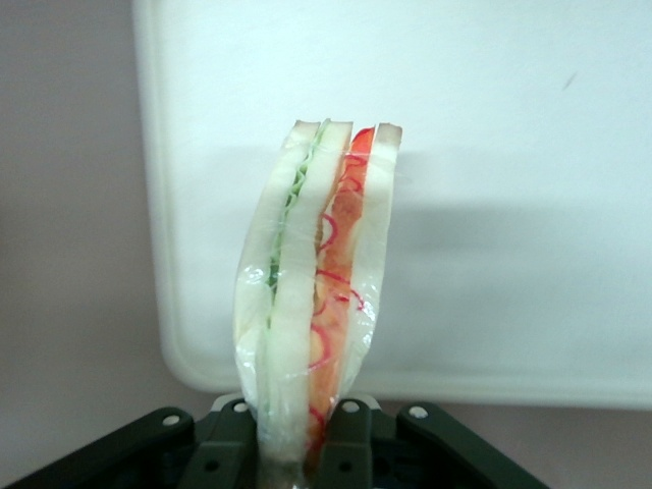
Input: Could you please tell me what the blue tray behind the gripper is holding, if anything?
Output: The tray is actually white rather than blue, and nothing appears to be resting on the part in view.
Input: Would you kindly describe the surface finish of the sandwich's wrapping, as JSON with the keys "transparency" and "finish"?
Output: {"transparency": "clear", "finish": "shiny"}
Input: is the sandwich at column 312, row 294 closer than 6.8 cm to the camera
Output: no
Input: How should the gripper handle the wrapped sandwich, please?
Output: Please hold it gently with light, even pressure, as the soft bread and filling could easily be squashed.
